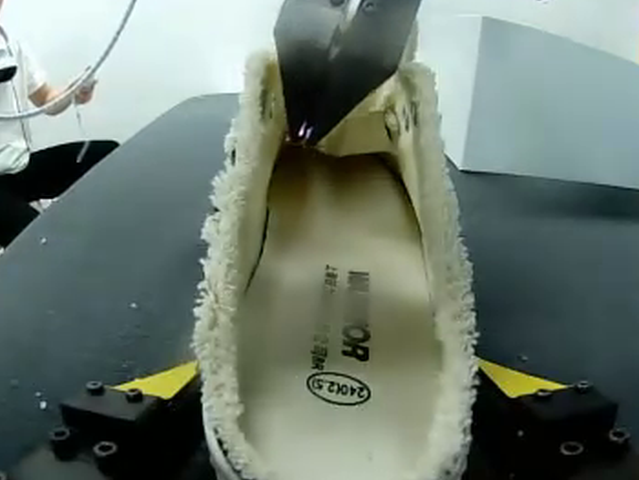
Operator: Straight-line distance, the surface at <117, 170> to the tongue at <313, 125> in inches?
Robot: 10.4
Operator: Straight-line distance, the surface at <546, 6> to the surface at <444, 0> in inches?
Robot: 16.1
Operator: Straight-line distance, the surface at <252, 103> to the surface at <90, 413> in inches?
Robot: 3.9
Operator: Straight-line distance, the surface at <66, 362> to the surface at <170, 176> in inches?
Robot: 7.8
Operator: Where along the depth axis is the tongue at <313, 125>, counting from the camera in inches?
Robot: 5.0
Operator: Does the surface at <66, 362> fall at a range of less than 8 inches from the camera?
Robot: yep
Operator: Which sits further from the lens, the surface at <117, 170> or the surface at <90, 413>?
Robot: surface at <117, 170>
Operator: Give me the depth of the surface at <546, 6>. Use inches.
Robot: 41.2
